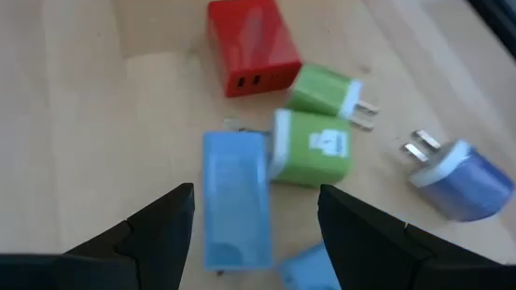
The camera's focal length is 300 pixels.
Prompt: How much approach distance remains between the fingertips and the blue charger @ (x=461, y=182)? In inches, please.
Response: 1.6 inches

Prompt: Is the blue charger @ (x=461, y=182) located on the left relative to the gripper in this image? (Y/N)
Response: N

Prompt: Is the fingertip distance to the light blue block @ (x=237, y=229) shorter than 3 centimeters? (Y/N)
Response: Y

